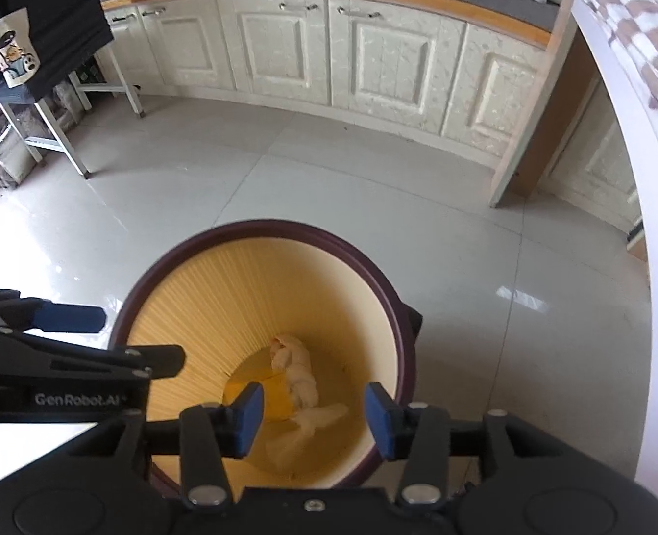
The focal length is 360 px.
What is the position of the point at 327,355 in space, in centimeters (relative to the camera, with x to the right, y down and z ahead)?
(-0.2, 12.1, 49.3)

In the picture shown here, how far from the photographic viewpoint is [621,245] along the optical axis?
0.90 m

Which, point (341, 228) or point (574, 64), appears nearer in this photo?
point (574, 64)

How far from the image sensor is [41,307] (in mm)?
166

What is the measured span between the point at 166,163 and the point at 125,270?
0.40 m

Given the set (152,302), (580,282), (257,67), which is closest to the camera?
(152,302)

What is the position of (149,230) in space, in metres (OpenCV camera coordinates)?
(-0.508, -0.114, 0.946)

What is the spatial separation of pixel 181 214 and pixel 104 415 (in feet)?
3.09

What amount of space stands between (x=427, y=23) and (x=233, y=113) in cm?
73.5

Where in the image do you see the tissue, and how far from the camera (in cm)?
[295,367], 47.2 cm

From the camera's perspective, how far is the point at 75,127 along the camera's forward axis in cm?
125.6

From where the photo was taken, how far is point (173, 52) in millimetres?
1056

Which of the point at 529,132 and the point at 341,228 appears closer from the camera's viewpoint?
the point at 529,132

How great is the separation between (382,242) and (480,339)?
0.34 metres

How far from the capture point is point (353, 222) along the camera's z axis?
3.060ft

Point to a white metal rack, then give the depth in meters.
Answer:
(47,116), 0.818 meters

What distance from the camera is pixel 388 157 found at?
1.05m

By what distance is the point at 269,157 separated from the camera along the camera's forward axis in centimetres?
105.8

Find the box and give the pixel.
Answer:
(278, 401)

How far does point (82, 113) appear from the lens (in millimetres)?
1270
